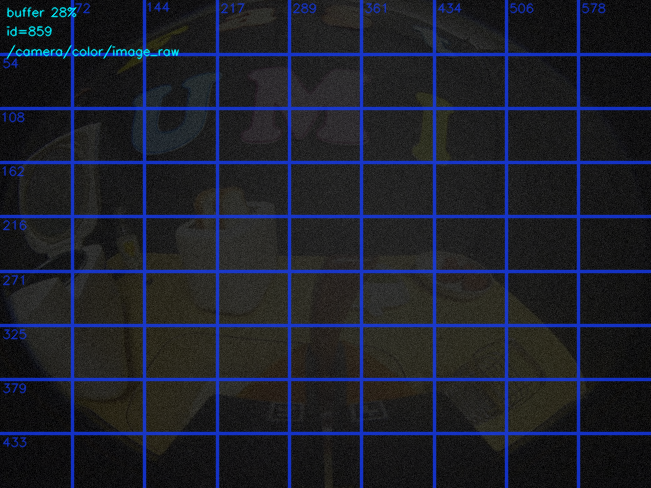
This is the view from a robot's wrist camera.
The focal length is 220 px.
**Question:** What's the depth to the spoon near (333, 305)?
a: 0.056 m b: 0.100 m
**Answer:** b: 0.100 m

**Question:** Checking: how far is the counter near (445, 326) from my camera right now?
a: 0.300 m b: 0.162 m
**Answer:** a: 0.300 m

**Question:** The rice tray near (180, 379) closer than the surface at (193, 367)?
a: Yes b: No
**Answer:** a: Yes

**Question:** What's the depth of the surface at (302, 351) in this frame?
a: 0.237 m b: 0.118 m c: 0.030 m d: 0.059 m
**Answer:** b: 0.118 m

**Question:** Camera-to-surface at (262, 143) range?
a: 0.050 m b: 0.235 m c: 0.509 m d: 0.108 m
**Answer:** c: 0.509 m

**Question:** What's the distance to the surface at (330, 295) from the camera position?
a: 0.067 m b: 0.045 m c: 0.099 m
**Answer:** c: 0.099 m

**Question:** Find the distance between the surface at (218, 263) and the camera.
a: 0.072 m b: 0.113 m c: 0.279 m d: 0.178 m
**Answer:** c: 0.279 m

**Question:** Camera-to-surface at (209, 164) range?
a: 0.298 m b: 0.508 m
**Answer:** b: 0.508 m

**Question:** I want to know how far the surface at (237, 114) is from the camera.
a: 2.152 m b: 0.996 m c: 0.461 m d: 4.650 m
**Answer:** c: 0.461 m

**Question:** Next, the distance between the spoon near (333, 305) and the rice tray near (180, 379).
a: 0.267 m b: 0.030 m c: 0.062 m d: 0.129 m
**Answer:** a: 0.267 m

